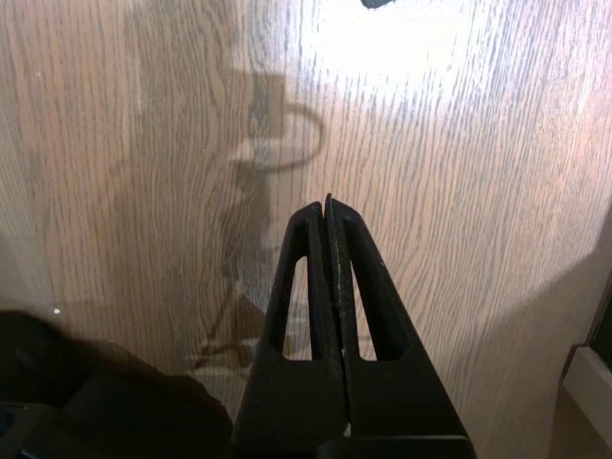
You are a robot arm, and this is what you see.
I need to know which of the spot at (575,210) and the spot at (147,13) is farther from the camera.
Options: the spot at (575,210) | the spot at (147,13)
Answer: the spot at (575,210)
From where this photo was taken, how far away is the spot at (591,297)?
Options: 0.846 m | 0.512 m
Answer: 0.512 m
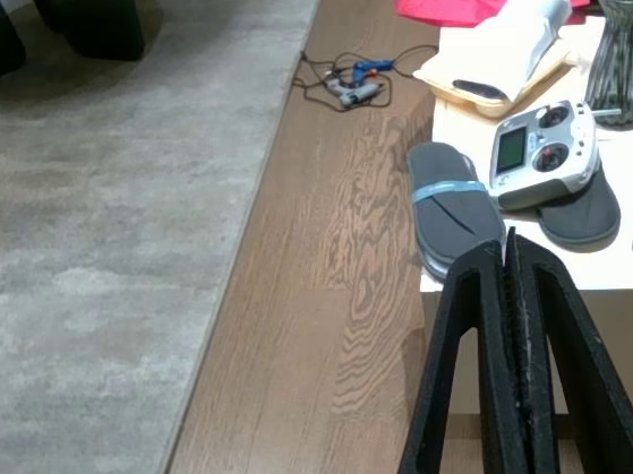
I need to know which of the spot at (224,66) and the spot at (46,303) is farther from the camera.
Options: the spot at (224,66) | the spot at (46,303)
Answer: the spot at (224,66)
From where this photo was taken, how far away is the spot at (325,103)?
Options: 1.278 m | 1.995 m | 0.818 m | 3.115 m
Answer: 1.995 m
